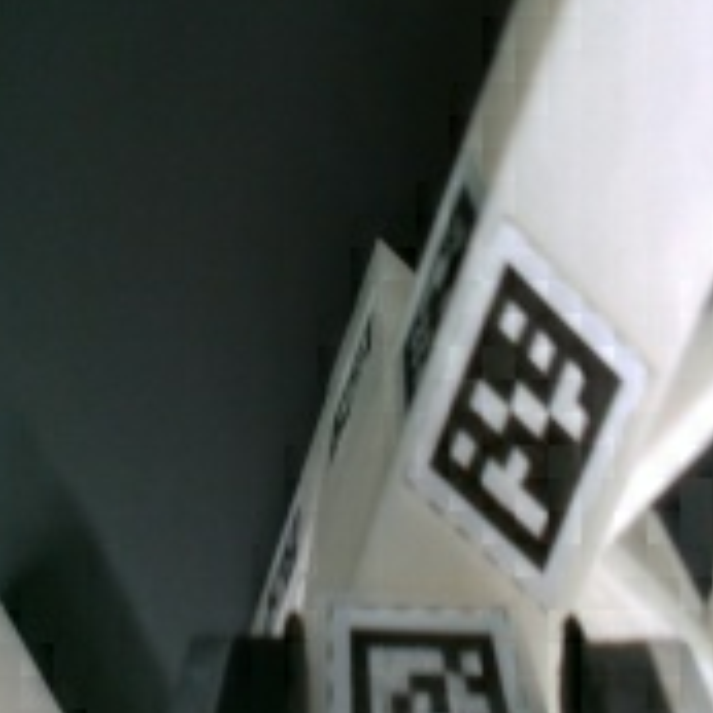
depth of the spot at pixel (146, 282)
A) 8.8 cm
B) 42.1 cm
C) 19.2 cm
C
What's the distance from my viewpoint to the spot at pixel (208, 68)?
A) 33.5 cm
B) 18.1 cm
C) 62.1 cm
B
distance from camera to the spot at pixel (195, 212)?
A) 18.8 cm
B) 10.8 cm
A
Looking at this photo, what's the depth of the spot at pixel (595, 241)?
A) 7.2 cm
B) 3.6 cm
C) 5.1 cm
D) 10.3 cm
D
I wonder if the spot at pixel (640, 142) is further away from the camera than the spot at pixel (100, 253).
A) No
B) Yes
A
